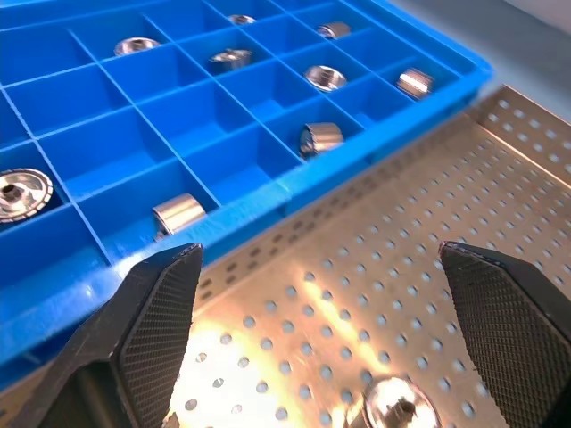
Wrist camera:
I need to know if the surface at x=462, y=167 is closer than 48 centimeters to the camera. (Y/N) Answer: Y.
Estimate how far the surface at x=36, y=247 lies from the surface at x=227, y=242 in the physical scene. Use a full sentence. Answer: The distance separating the surface at x=227, y=242 and the surface at x=36, y=247 is roughly 10.0 centimeters.
What is the Euclidean distance between the surface at x=438, y=218 and the surface at x=153, y=59? Use a full sentence. Answer: In the real scene, the surface at x=438, y=218 and the surface at x=153, y=59 are separated by 24.6 centimeters, point to point.
